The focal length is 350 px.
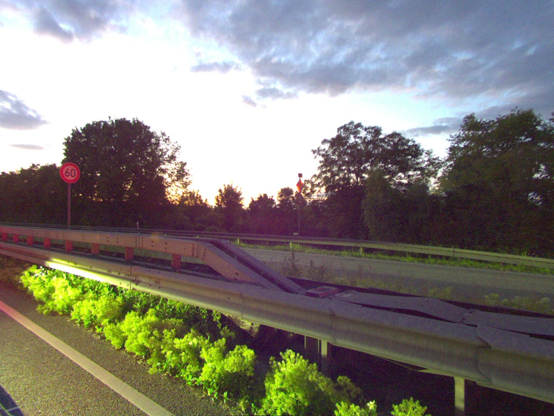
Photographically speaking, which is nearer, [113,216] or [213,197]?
[113,216]

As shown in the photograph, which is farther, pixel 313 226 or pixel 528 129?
pixel 313 226

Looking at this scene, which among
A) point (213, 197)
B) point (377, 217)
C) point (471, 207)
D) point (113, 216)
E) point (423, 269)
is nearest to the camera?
point (423, 269)

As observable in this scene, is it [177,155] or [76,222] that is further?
[76,222]

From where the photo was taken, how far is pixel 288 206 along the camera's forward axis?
36924mm

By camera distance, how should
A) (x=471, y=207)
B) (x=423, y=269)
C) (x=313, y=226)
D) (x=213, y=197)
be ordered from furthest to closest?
(x=213, y=197), (x=313, y=226), (x=471, y=207), (x=423, y=269)

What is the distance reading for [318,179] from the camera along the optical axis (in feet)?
122

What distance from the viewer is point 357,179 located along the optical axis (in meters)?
34.2

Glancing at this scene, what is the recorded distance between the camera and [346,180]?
31942 millimetres

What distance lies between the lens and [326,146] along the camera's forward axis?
35563 mm

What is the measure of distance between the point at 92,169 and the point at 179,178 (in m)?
9.14

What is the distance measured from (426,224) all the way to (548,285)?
346 inches

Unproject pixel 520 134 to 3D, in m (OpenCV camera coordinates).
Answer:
(9.40, -2.75, 13.88)

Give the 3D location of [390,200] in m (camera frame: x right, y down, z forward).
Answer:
(6.40, -0.39, 19.99)

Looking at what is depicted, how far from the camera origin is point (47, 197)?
4350cm

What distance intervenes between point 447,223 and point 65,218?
45500mm

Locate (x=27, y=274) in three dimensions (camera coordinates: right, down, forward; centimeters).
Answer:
(-473, 122, 632)

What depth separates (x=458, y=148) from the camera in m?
17.0

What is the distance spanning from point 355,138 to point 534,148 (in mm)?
21617

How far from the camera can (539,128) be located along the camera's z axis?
14.3 meters

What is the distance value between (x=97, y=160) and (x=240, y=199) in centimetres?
1686

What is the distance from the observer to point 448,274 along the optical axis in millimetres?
10646

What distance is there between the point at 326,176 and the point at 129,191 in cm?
1918
